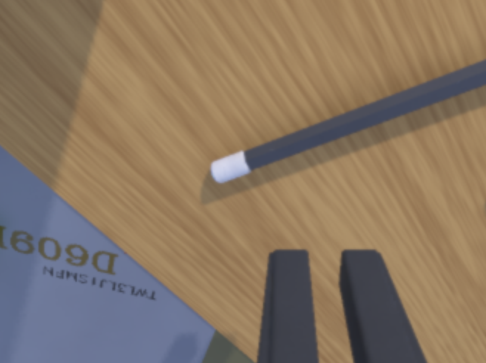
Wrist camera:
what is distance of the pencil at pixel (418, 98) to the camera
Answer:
10.9 cm
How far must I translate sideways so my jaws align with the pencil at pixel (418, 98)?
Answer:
3.2 cm to the right
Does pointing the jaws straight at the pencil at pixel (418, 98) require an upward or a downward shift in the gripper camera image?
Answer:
Up
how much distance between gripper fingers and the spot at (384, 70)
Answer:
6.7 cm
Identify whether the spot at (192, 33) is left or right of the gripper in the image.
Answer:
Left
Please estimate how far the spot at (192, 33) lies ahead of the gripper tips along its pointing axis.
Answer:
4.7 cm
